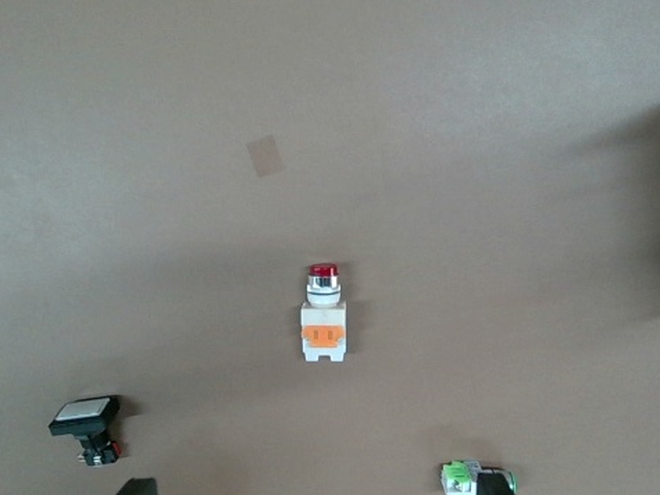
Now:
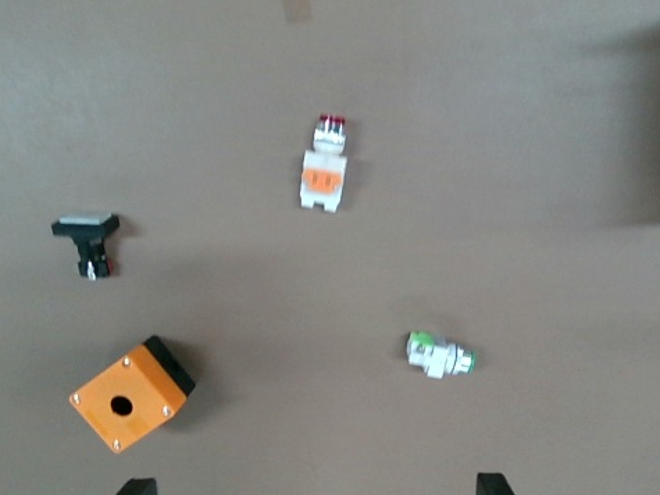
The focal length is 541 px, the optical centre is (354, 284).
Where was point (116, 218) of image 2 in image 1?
[115, 401]
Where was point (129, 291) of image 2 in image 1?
[141, 469]
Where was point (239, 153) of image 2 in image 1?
[231, 314]
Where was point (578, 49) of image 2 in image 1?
[569, 150]
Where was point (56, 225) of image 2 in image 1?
[53, 425]
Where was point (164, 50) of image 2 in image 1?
[135, 225]
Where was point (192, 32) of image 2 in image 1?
[161, 202]
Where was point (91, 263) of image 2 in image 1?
[96, 453]
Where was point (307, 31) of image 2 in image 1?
[281, 181]
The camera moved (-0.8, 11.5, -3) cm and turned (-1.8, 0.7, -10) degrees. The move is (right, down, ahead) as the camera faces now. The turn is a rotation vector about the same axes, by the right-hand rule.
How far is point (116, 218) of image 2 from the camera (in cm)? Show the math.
Match in image 1: (115, 401)
Lens distortion: small
Without the rotation = (115, 401) rotated by (1.8, -0.7, 10) degrees = (93, 340)
Parallax in y = 340 - 218 = 122 px
Pixels from centre = 340 - 284 = 56 px
Depth = (focal length * move down - pixels from centre * move ahead) / parallax = (541 * 11.5 - 56 * (-3)) / 122 = (6221.5 - (-168)) / 122 = 6389.5 / 122 = 52.4 cm
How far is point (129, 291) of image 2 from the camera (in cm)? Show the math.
Match in image 1: (141, 469)
Lens distortion: small
Without the rotation = (141, 469) rotated by (1.8, -0.7, 10) degrees = (108, 411)
Parallax in y = 411 - 291 = 120 px
Pixels from centre = 411 - 284 = 127 px
Depth = (focal length * move down - pixels from centre * move ahead) / parallax = (541 * 11.5 - 127 * (-3)) / 120 = (6221.5 - (-381)) / 120 = 6602.5 / 120 = 55.0 cm
